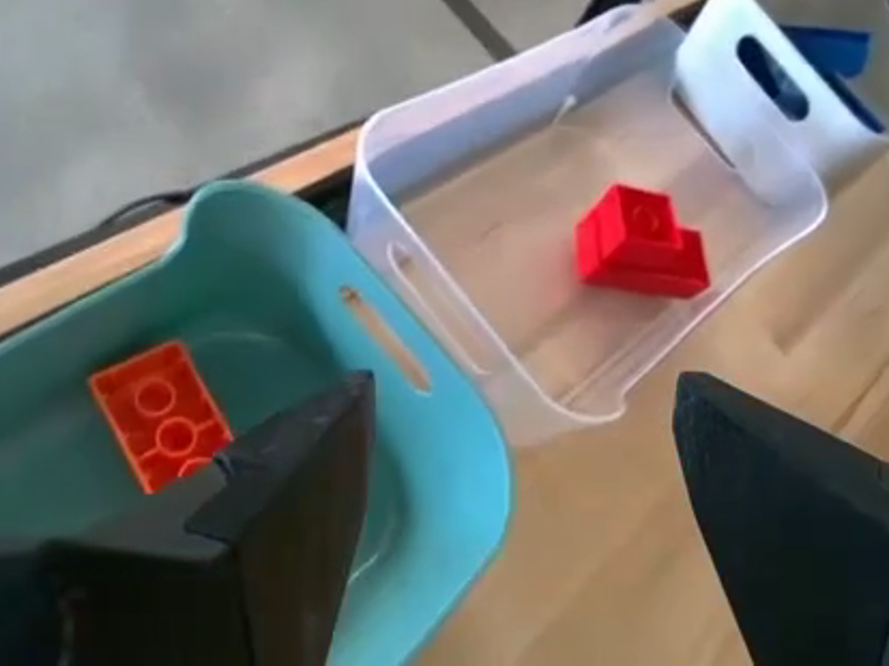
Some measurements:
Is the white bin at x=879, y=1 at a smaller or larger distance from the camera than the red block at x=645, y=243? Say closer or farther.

Farther.

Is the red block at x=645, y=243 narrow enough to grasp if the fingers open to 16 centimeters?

Yes.

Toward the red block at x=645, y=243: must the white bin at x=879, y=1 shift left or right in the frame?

Left.

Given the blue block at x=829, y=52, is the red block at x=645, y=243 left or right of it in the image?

Left.

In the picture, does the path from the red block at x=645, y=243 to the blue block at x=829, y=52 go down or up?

Up.

